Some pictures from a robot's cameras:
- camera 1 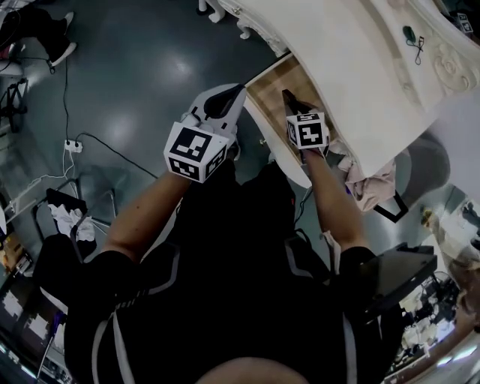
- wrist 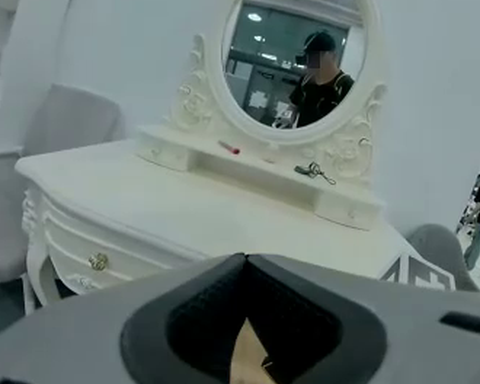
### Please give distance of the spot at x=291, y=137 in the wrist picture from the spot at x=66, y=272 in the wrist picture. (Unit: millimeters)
approx. 678 mm

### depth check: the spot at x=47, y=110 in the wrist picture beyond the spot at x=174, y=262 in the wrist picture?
yes

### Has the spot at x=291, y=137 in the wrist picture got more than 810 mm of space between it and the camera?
no

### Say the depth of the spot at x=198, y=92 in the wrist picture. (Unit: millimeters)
approx. 638 mm

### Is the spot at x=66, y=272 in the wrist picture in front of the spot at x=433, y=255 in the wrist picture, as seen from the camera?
yes

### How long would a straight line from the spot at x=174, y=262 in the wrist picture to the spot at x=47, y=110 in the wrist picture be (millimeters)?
approx. 966 mm

